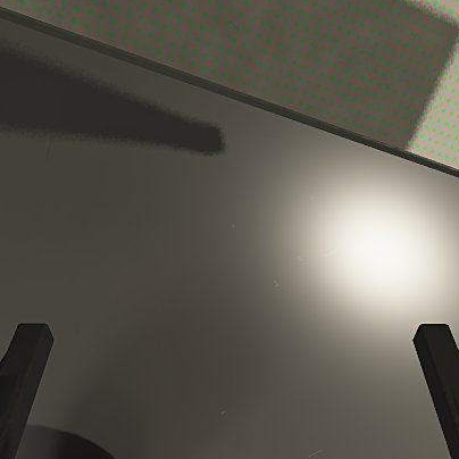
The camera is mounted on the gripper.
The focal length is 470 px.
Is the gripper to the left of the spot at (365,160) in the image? Yes
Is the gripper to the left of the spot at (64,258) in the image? No
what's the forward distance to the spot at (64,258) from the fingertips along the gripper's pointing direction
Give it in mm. 45 millimeters
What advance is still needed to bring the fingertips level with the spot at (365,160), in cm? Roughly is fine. 8 centimeters
